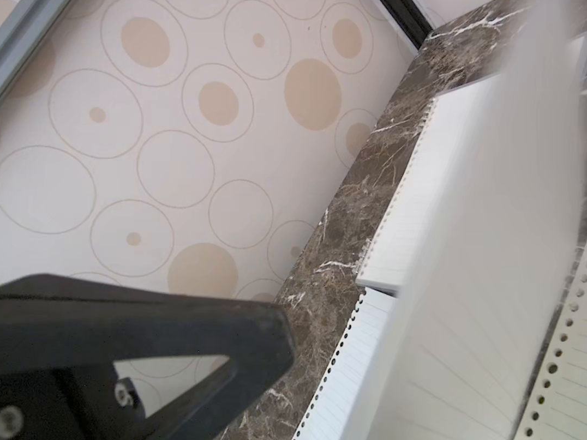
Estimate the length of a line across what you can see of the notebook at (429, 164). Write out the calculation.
Real size: about 25.8 cm
Edges: (372, 287), (468, 84)
Size in the image = sqrt((468 - 372)^2 + (287 - 84)^2) = 225 px
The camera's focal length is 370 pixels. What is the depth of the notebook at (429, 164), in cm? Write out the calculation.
Distance = focal length * real size / size in the image = 370 * 25.8 / 225 = 42.4 cm
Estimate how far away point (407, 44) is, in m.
0.689
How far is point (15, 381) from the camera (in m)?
0.082
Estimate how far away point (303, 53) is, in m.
0.601
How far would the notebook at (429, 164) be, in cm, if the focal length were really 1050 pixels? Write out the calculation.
Distance = focal length * real size / size in the image = 1050 * 25.8 / 225 = 120.4 cm
